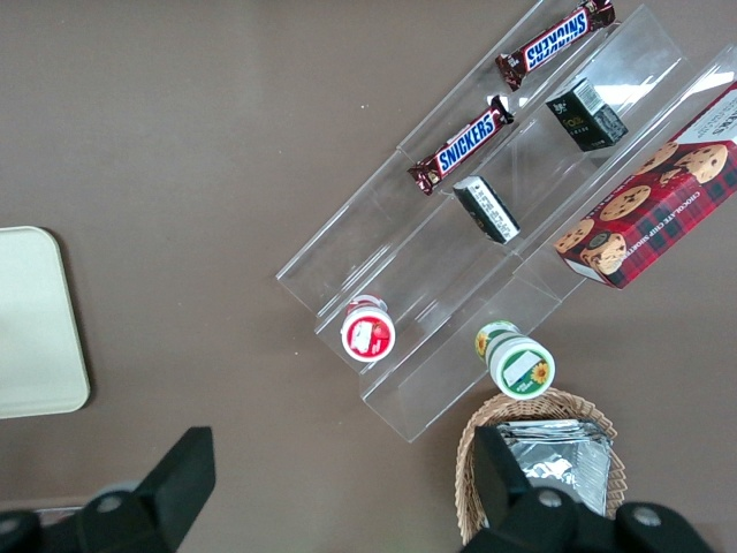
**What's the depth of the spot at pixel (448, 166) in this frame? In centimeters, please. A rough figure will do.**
Approximately 50 cm

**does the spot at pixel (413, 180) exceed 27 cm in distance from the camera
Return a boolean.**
True

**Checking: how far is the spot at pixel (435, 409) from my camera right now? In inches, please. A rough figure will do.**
Approximately 21 in

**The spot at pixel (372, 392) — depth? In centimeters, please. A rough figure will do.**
Approximately 57 cm

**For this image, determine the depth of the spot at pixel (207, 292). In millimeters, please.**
Approximately 599 mm

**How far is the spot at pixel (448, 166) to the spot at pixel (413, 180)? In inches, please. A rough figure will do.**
Approximately 3 in

